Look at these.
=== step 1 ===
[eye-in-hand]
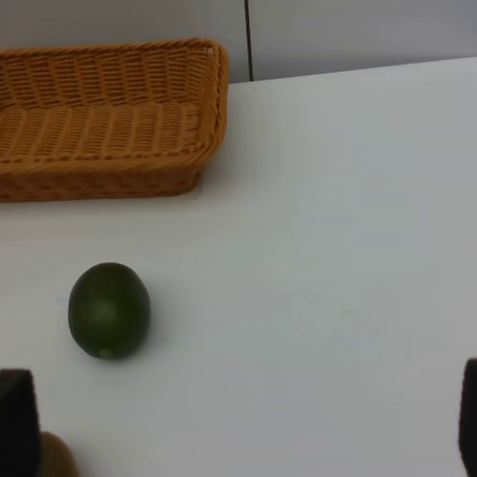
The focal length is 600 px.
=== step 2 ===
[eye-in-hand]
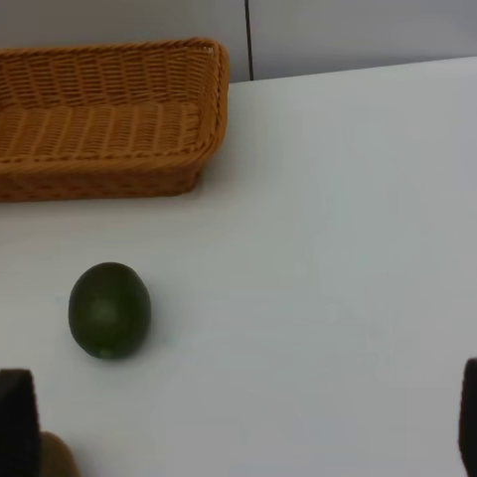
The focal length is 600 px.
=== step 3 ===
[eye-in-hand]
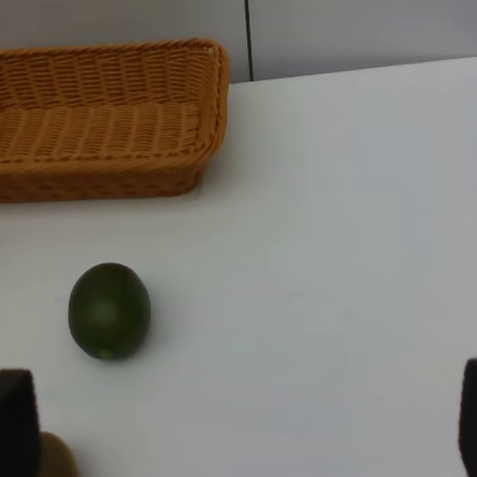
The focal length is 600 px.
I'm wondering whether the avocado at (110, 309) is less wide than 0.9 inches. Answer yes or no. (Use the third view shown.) no
